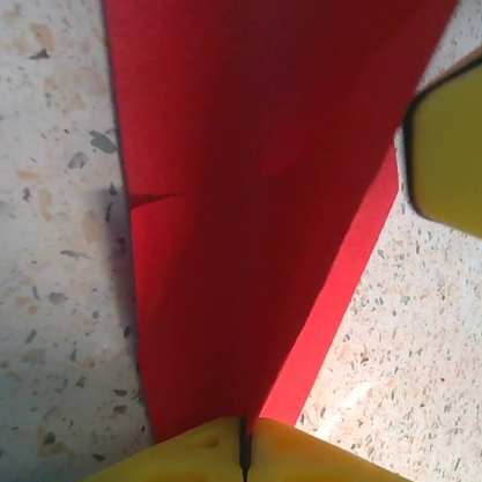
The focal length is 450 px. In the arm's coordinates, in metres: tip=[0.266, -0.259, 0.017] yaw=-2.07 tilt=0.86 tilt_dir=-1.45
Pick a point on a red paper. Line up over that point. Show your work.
Red paper: at (261, 106)
Where the gripper would land: (221, 431)
Error right in the picture ≈ 0.006 m
Error up in the picture ≈ 0.071 m
Picture right, in the arm's axes = (cos(yaw), sin(yaw)) = (cos(-2.07), sin(-2.07)) = (-0.479, -0.878)
Picture up, in the arm's axes = (-sin(yaw), cos(yaw)) = (0.878, -0.479)
Move = error right × picture right + error up × picture up = 0.006 × (-0.479, -0.878) + 0.071 × (0.878, -0.479) = (0.059, -0.039) m
Target = tip + move = (0.266, -0.259) + (0.059, -0.039) = (0.325, -0.298) m
Distance to move = √(0.059² + (-0.039)²) = 0.071 m
Lined up before the move (within 0.02 m)? 0.071 ≥ 0.02, so no
